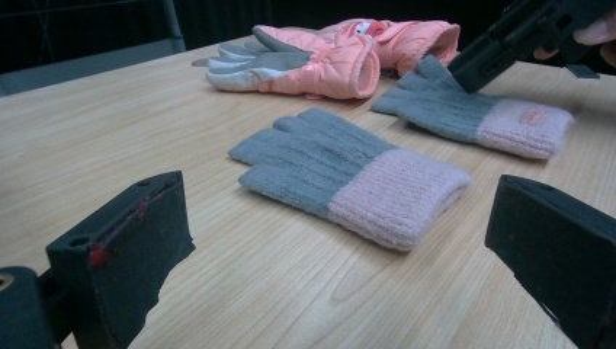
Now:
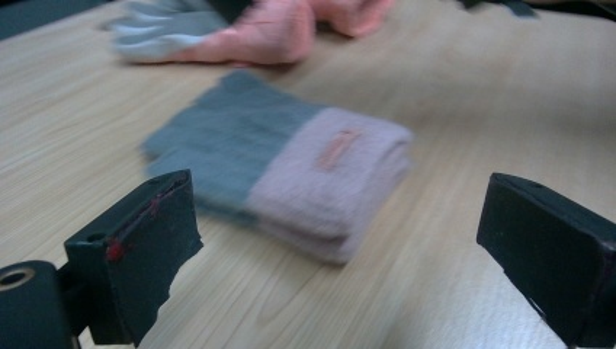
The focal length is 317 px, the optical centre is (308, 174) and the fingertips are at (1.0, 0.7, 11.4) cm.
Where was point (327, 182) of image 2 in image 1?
[397, 204]
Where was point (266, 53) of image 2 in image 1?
[339, 89]
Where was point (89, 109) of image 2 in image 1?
[183, 121]
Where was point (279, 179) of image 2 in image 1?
[355, 198]
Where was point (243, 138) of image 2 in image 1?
[321, 159]
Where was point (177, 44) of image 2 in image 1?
[260, 76]
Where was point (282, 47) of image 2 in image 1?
[354, 85]
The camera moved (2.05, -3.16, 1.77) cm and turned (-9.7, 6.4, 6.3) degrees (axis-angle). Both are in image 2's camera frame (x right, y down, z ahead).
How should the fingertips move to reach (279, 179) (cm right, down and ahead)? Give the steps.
Same point in image 1: (355, 198)
Lens distortion: small
With the camera's turn undone = (355, 198) rotated by (9.7, -6.4, -6.3) degrees = (319, 141)
Parallax in x = 319 - 279 = 40 px
Pixels from centre = 319 - 308 = 11 px
Depth = (focal length * move right - pixels from centre * move ahead) / parallax = (317 * 2.05 - 11 * 1.77) / 40 = (649.85 - 19.47) / 40 = 630.38 / 40 = 15.8 cm
Right of the camera = (x - centre x) * depth / focal length = (279 - 308) * 15.8 / 317 = -1.4 cm
Down from the camera = (y - centre y) * depth / focal length = (179 - 174) * 15.8 / 317 = 0.2 cm
Offset = (right, down, depth) - fingertips = (-1.4, 0.2, 15.8) - (1.0, 0.7, 11.4) = (-2.4, -0.5, 4.4) cm
Would the fingertips close on that exact spot? no
